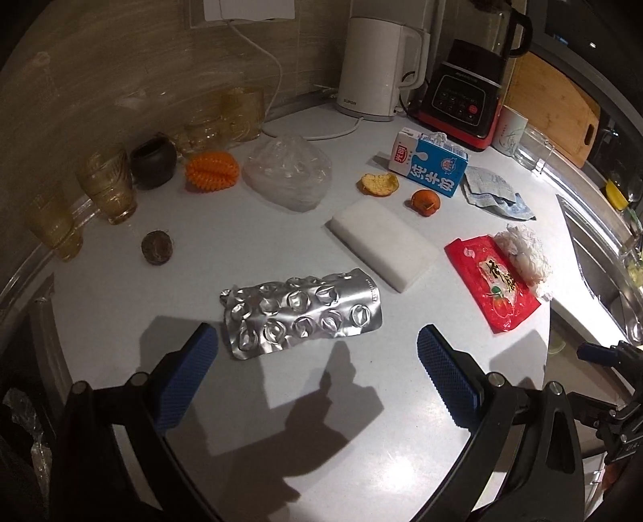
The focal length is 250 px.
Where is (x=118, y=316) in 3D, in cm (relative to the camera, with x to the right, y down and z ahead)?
(-18.6, 5.1, 17.3)

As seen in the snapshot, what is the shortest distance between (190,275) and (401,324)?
0.192 m

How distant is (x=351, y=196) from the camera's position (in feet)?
0.960

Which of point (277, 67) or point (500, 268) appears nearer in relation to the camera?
point (500, 268)

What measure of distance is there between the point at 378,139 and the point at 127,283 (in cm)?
45.4

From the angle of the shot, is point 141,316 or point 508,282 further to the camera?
point 508,282

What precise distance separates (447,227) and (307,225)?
171 millimetres

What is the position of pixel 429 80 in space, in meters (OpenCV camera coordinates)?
(0.289, -0.466, 0.461)

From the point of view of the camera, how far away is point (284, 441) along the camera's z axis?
0.132m

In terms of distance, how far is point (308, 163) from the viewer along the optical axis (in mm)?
258

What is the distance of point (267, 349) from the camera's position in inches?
6.66

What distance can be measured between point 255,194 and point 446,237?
0.766 feet

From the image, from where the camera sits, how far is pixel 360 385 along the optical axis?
161mm

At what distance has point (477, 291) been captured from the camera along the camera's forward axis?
0.693ft

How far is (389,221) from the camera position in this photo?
24.0 centimetres

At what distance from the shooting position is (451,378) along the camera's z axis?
76 millimetres

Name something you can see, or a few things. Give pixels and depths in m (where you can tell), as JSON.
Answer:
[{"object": "white foam block", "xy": [383, 247], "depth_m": 0.218}, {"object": "crumpled foil blister pack", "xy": [302, 312], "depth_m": 0.176}, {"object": "milk carton", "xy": [433, 166], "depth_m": 0.296}, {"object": "white table", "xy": [121, 305], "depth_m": 0.180}, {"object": "red snack wrapper", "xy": [493, 284], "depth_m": 0.214}, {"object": "clear plastic bag", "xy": [287, 172]}]

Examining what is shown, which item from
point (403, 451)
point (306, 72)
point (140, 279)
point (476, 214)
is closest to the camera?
point (403, 451)
